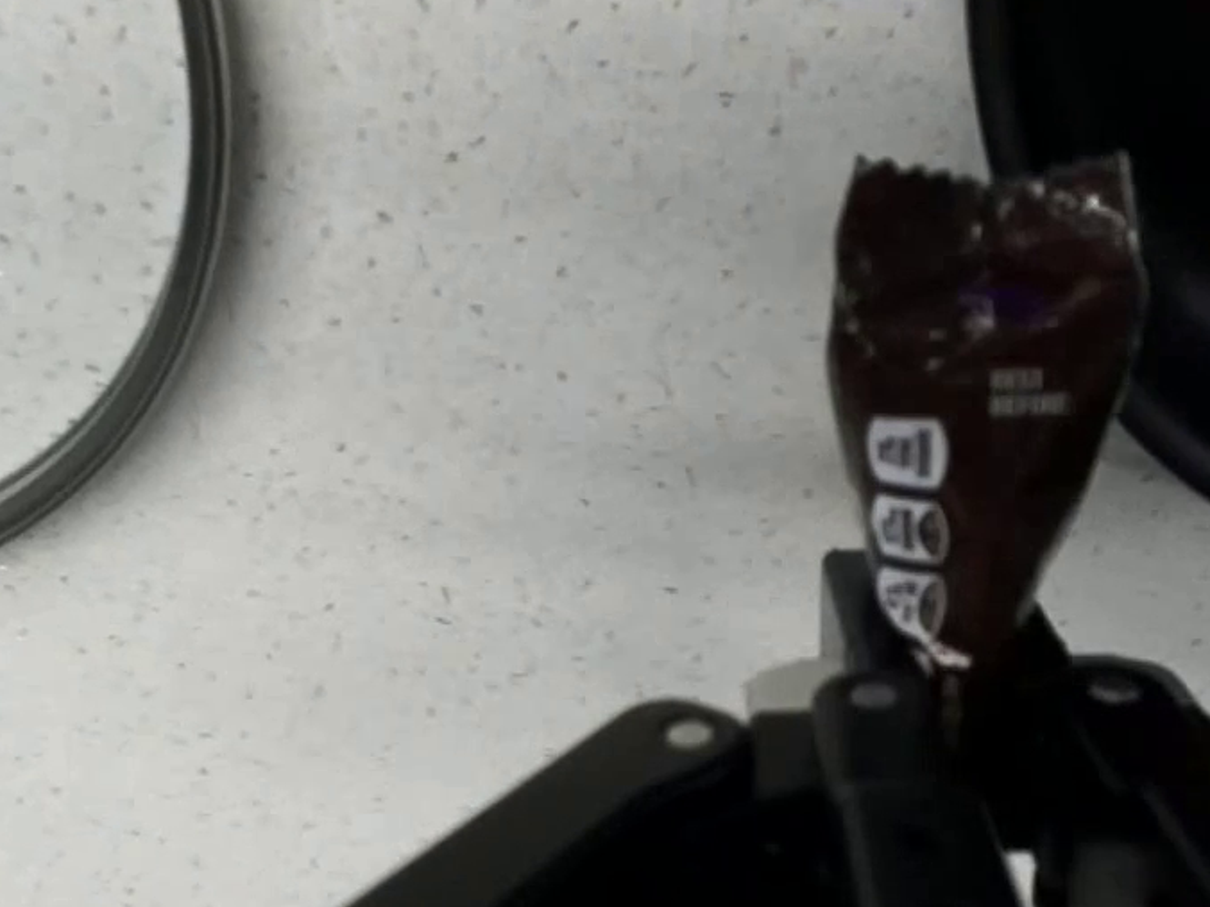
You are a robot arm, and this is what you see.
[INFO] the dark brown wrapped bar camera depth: 126mm
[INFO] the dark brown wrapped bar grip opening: 28mm
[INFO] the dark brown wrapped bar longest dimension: 50mm
